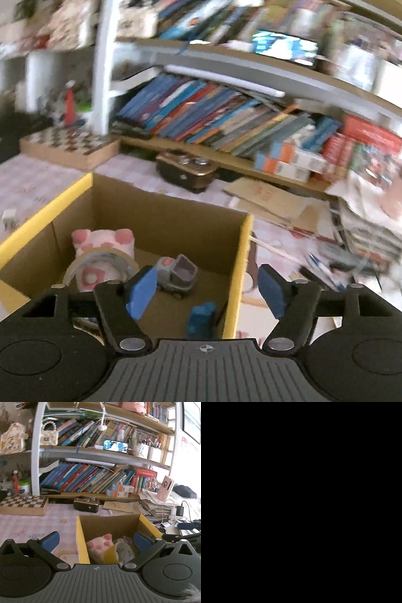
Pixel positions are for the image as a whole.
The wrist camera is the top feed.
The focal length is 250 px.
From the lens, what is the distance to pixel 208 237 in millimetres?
341

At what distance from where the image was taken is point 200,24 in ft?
1.819

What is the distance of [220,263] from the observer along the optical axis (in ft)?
1.171

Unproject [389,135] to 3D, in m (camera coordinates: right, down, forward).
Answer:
(0.542, -0.195, 0.570)

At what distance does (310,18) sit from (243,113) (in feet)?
1.053

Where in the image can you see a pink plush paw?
(102, 241)

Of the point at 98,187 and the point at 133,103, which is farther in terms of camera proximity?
the point at 133,103

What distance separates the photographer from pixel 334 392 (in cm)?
3.4

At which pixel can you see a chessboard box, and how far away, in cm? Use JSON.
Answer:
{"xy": [71, 146], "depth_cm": 58.5}

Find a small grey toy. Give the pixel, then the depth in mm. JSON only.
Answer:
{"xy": [176, 272], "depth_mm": 317}

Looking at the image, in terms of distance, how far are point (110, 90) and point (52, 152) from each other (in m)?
0.236

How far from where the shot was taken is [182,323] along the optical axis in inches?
11.45

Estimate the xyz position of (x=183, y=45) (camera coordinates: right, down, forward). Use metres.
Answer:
(-0.046, -0.376, 0.529)

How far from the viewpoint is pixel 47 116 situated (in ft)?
2.336

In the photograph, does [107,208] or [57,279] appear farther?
[107,208]

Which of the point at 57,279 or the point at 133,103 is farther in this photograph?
the point at 133,103

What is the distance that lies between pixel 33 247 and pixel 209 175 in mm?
400

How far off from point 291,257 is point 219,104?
439 millimetres

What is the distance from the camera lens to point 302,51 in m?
0.476

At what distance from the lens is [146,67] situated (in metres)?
0.814
